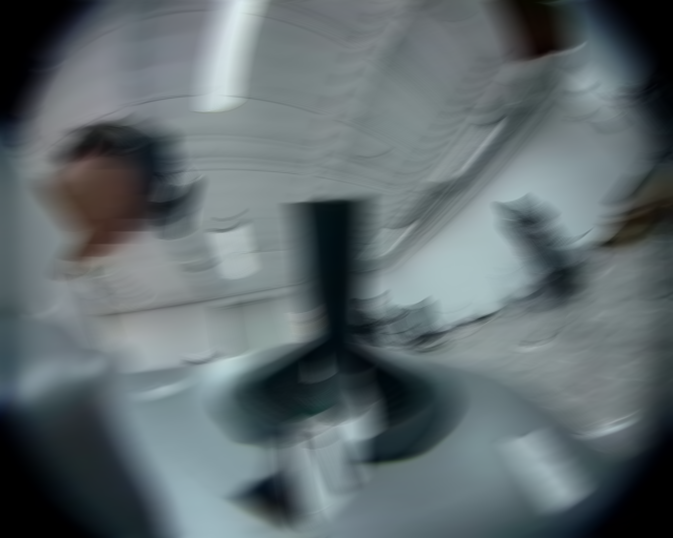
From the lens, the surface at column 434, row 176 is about 2.51 meters away.
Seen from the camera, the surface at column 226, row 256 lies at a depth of 2.03 meters.
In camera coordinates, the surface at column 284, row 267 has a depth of 3.36 meters.
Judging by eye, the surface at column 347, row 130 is 1.43 meters from the camera.
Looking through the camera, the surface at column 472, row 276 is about 2.90 meters away.
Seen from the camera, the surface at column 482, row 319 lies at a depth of 2.70 meters.
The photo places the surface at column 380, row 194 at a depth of 2.54 meters.
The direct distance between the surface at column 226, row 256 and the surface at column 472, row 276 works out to 4.71 meters.
